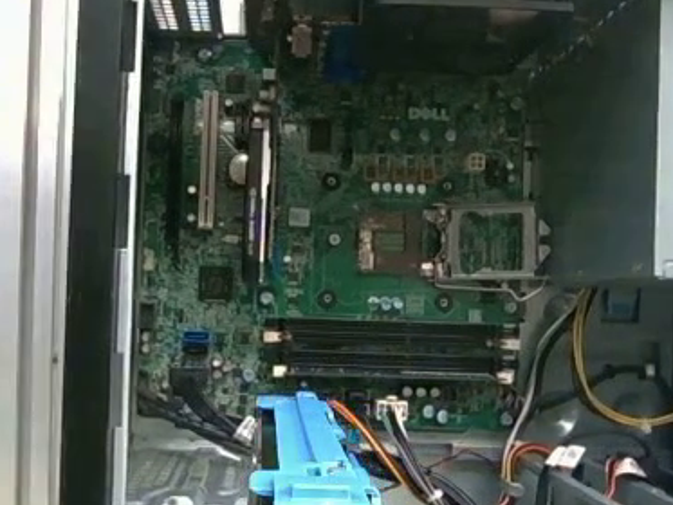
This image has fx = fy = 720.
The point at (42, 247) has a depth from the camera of 45.8 cm.
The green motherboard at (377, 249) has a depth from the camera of 46.2 cm.
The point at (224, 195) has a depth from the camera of 45.3 cm.
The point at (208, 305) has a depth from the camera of 44.8 cm.
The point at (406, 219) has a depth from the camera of 46.5 cm.
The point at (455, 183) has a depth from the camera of 47.1 cm.
